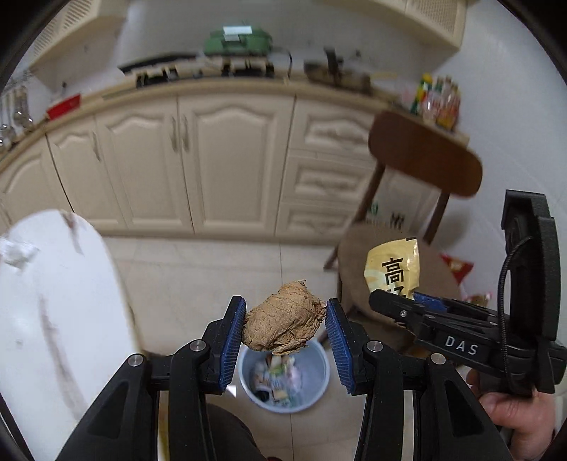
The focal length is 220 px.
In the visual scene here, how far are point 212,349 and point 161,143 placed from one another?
943mm

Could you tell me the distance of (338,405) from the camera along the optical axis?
0.719m

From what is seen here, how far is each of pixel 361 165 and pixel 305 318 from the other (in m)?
0.917

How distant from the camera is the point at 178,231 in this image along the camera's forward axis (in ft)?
3.620

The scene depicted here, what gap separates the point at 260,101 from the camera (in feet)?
2.207

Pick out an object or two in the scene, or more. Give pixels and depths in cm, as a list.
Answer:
- crumpled brown paper wad [283,327]: 11.7 cm
- pale blue bin [283,381]: 71.7 cm

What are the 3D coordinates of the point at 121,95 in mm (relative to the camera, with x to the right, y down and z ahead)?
(-618, -608, 544)

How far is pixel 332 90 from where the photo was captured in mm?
662

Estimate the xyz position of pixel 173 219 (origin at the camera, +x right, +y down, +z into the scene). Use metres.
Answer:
(-0.548, -0.172, 1.050)

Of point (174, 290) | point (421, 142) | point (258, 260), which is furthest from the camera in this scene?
point (258, 260)

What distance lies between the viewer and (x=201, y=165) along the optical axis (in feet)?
2.785

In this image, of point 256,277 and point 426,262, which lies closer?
point 426,262

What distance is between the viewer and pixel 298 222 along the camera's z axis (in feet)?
3.642

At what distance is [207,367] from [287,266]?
3.492ft

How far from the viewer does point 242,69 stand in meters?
0.745

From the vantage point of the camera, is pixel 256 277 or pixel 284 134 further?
pixel 256 277

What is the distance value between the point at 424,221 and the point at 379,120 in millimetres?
718

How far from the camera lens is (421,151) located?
1.912ft
